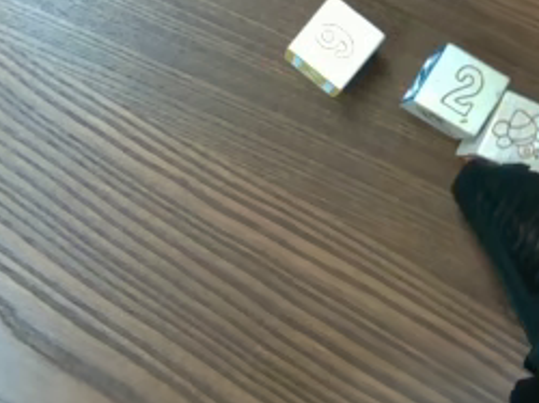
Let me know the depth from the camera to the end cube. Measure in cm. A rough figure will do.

30 cm

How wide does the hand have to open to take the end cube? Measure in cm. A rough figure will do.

3 cm

